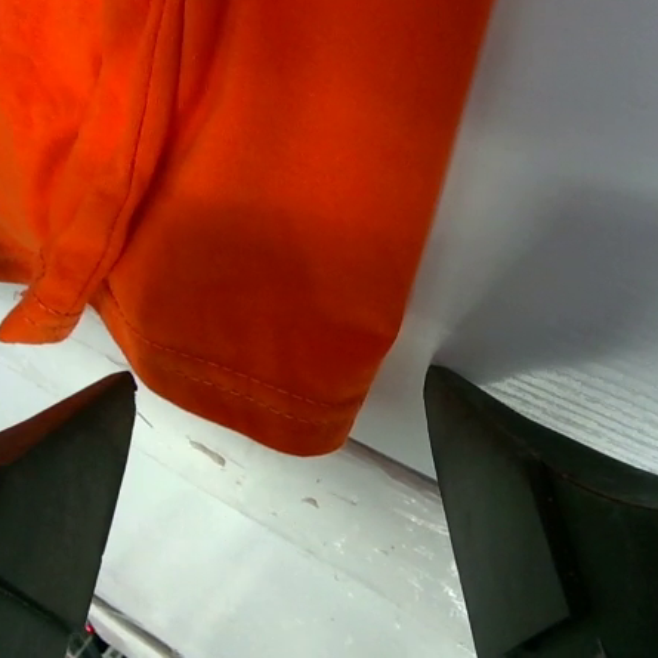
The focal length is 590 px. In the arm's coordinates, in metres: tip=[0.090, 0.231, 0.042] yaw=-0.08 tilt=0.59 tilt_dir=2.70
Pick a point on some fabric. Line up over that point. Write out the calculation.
Fabric: at (194, 144)
Spot straight below the gripper: (279, 382)
Error right in the picture ≈ -0.023 m
Error up in the picture ≈ 0.057 m
Picture right, in the arm's axes = (cos(yaw), sin(yaw)) = (cos(-0.08), sin(-0.08)) = (0.997, -0.080)
Picture up, in the arm's axes = (-sin(yaw), cos(yaw)) = (0.080, 0.997)
Move = error right × picture right + error up × picture up = -0.023 × (0.997, -0.080) + 0.057 × (0.080, 0.997) = (-0.018, 0.059) m
Goal = tip + move = (0.090, 0.231) + (-0.018, 0.059) = (0.072, 0.290) m
Distance to move = √((-0.018)² + 0.059²) = 0.062 m
Lined up before the move (within 0.02 m)? 0.062 ≥ 0.02, so no
